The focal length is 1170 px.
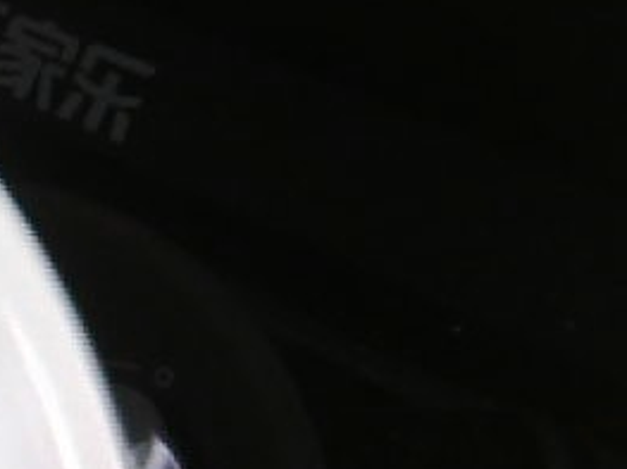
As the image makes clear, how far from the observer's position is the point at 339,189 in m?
0.202

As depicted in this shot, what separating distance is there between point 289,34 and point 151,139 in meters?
0.030

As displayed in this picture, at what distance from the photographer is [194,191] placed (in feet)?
0.670

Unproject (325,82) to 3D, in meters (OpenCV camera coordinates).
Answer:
(0.002, -0.026, 0.206)

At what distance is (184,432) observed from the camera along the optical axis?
199 millimetres

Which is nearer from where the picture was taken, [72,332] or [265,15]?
[72,332]

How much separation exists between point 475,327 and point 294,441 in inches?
1.35

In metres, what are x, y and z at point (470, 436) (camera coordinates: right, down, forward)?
(0.025, 0.032, 0.191)

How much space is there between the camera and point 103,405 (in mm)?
121

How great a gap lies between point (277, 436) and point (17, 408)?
2.89 inches

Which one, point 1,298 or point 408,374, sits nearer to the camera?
point 1,298

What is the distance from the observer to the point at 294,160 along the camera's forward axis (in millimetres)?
204

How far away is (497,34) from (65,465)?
0.375ft

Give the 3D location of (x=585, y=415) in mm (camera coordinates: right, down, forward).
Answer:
(42, 28, 190)

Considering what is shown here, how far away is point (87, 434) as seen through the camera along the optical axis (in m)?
0.121

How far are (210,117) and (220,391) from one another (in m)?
0.048

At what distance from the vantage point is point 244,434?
0.195m

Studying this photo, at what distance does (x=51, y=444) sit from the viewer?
0.124 m

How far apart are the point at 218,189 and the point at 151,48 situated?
2.9cm

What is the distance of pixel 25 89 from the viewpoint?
211 mm
